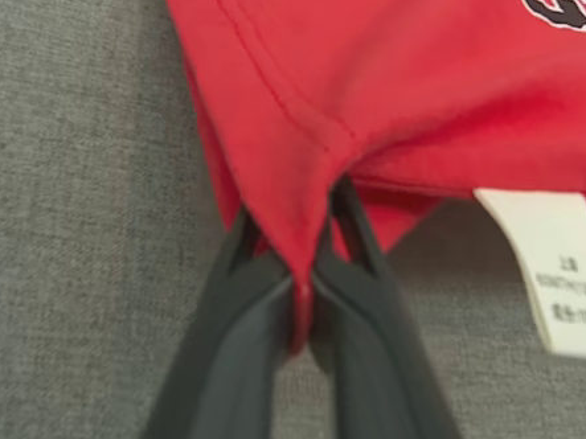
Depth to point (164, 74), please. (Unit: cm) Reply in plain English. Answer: In camera coordinates, point (164, 74) has a depth of 15.8 cm.
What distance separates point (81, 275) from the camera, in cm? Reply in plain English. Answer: The distance between the lens and point (81, 275) is 12.9 cm.
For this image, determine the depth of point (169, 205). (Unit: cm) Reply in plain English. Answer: In camera coordinates, point (169, 205) has a depth of 14.3 cm.
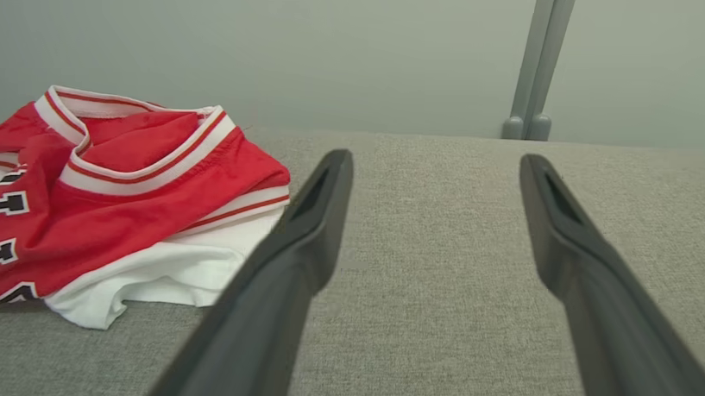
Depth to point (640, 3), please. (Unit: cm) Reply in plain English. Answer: In camera coordinates, point (640, 3) has a depth of 55.8 cm.
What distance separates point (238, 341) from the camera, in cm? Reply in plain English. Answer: The distance between the lens and point (238, 341) is 7.0 cm.
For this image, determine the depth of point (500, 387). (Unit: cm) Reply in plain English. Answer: In camera coordinates, point (500, 387) has a depth of 21.6 cm.
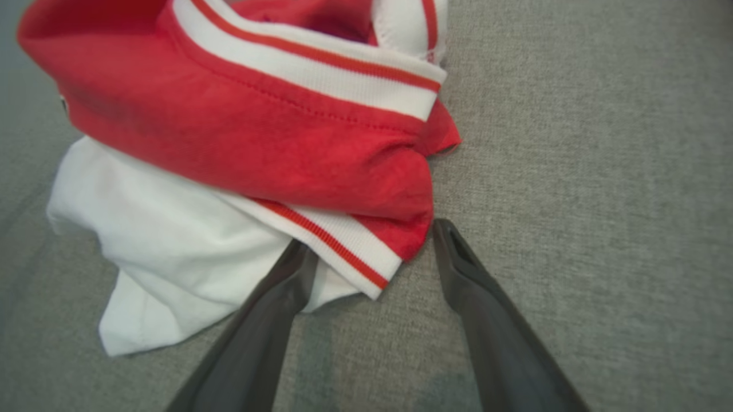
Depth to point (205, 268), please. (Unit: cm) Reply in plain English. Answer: In camera coordinates, point (205, 268) has a depth of 9.5 cm.
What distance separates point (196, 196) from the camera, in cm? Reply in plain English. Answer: The distance between the lens and point (196, 196) is 9.3 cm.
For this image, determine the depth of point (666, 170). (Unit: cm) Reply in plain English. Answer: In camera coordinates, point (666, 170) has a depth of 9.2 cm.
